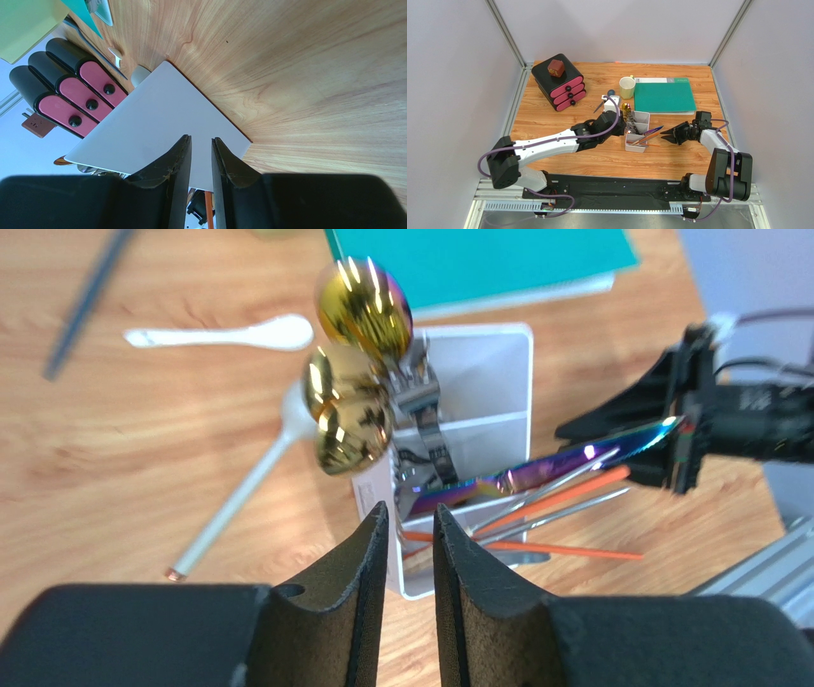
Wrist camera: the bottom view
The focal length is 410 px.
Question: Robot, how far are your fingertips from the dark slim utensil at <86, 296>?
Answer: 29.7 cm.

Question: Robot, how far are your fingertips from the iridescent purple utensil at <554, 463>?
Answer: 14.5 cm.

